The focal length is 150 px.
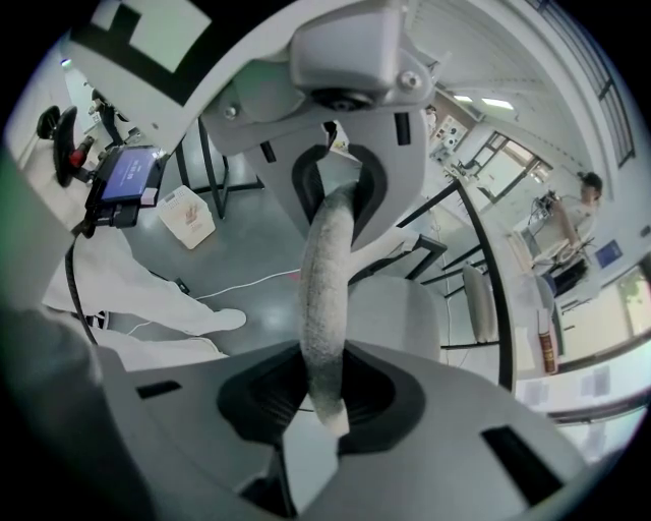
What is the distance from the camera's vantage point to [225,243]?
0.885 metres

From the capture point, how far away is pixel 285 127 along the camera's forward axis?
0.167 ft

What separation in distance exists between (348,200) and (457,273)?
1113mm

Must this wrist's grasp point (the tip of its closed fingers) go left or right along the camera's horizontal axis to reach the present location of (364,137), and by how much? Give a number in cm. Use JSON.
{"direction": "right", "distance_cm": 2.2}

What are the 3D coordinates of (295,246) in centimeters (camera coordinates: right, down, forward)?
(-21.0, -10.7, 99.0)

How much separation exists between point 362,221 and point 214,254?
1.046 metres

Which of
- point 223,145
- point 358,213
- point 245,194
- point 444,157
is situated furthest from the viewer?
point 444,157

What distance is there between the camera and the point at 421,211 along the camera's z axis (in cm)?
87.4

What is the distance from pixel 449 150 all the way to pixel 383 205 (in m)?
6.852

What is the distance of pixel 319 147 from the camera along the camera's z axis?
60 mm

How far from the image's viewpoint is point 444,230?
1.677m

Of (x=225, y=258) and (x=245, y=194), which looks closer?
(x=225, y=258)

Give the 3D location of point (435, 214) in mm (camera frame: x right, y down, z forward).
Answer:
(1487, -672, 1804)

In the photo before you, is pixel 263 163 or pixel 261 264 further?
pixel 261 264

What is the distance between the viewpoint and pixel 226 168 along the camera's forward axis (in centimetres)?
112.8

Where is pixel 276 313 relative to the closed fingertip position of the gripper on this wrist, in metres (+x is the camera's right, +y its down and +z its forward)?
(-0.273, 0.224, 0.684)

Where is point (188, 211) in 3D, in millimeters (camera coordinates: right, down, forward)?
(-774, -290, 659)

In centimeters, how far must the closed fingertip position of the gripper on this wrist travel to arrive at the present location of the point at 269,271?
84.8

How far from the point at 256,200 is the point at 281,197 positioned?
120.5 cm

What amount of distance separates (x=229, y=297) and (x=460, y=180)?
4.505ft

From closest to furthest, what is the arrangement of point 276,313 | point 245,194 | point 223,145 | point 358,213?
point 223,145
point 358,213
point 276,313
point 245,194

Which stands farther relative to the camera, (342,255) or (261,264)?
(261,264)

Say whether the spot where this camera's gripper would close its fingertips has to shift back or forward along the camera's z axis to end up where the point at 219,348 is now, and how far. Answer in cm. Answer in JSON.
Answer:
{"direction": "forward", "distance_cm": 52.6}

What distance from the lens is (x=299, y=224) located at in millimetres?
105

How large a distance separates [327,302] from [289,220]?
1070 millimetres

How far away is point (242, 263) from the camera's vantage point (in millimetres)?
863

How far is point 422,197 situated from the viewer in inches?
76.00
